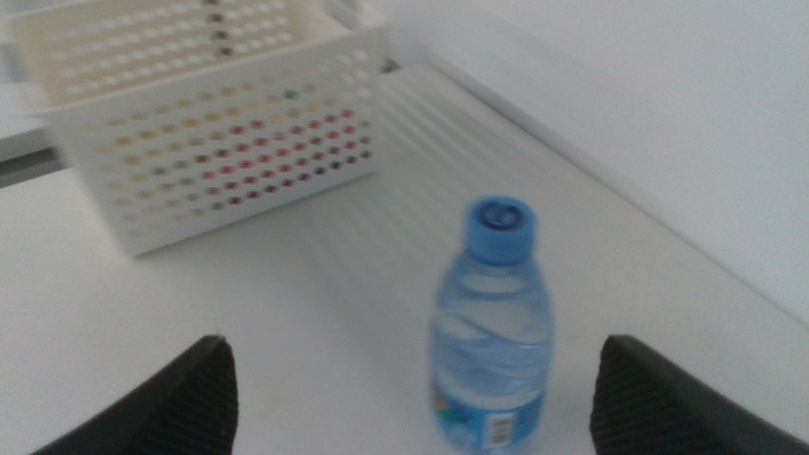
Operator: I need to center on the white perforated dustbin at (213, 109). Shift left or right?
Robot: Left, I think.
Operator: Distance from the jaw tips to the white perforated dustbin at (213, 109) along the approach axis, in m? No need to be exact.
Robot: I'd say 0.33 metres.
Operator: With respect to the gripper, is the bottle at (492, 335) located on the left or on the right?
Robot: Going by the photo, right.
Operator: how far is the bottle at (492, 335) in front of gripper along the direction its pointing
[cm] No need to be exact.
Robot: Roughly 16 centimetres ahead of the tips.
